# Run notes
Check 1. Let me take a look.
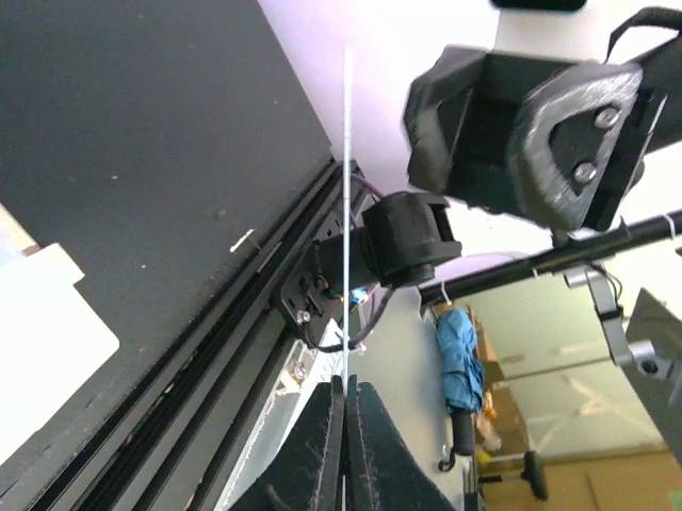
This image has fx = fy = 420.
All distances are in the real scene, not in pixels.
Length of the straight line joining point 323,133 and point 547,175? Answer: 51.7 cm
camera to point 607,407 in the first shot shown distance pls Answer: 333.5 cm
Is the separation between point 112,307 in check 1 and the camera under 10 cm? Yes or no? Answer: No
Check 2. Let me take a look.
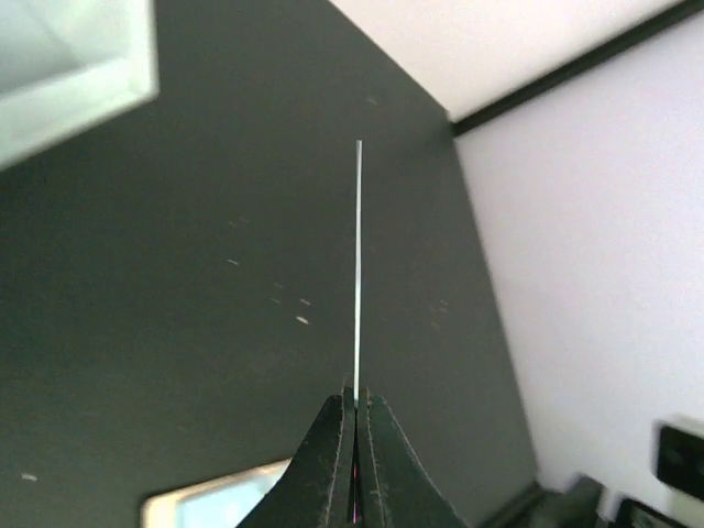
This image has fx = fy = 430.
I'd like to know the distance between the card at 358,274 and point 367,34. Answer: 43.8 cm
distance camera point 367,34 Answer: 67.8 cm
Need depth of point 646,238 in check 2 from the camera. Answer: 69.7 cm
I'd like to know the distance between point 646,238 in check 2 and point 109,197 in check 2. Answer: 76.2 cm
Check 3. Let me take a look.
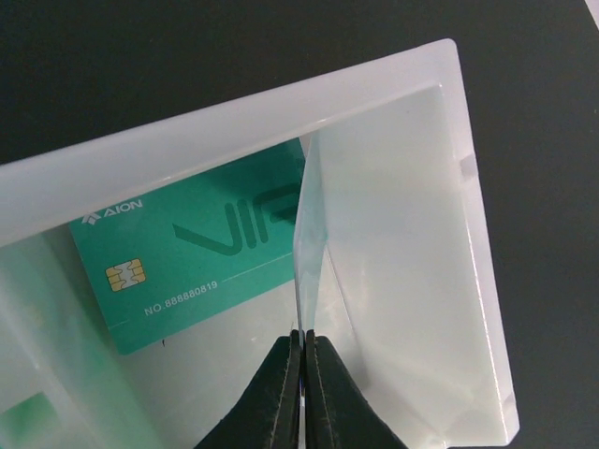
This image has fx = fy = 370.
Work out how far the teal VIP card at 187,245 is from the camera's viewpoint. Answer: 13.4 cm
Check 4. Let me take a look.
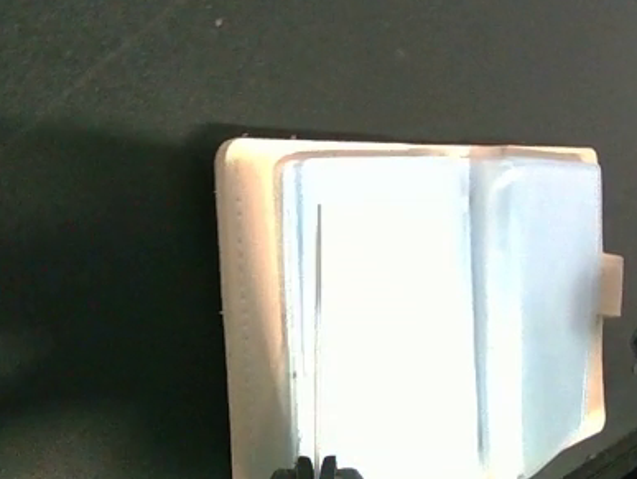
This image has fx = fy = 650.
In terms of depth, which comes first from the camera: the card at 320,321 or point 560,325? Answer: The card at 320,321
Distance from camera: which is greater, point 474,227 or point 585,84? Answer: Point 585,84
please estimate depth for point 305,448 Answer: 14.1 cm
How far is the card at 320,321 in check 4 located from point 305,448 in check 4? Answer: 2.8 cm
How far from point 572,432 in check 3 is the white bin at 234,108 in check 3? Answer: 45.6 cm
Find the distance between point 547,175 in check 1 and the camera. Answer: 14.0 cm
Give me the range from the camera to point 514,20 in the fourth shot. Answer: 20.8 cm
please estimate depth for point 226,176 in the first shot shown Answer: 37.4 cm
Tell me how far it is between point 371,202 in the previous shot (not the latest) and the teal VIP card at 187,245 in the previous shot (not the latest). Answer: 6.9 cm
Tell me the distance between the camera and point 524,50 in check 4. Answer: 21.1 cm
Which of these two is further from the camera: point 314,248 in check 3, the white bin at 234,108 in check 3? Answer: Point 314,248 in check 3
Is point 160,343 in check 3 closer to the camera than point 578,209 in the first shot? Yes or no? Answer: Yes
